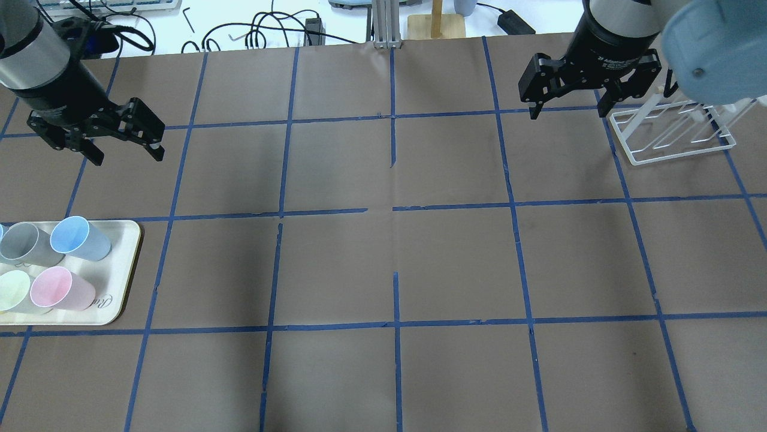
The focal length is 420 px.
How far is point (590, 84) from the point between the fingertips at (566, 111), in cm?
7.4
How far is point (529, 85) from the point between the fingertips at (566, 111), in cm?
10.4
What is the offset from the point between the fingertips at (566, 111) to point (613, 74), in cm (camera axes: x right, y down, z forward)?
-0.5, -0.8, -12.7
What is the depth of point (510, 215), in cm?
86.4
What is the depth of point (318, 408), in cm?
73.8
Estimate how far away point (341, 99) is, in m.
1.007
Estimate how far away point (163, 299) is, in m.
0.832
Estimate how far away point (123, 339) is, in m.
0.801
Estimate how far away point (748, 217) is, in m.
0.834
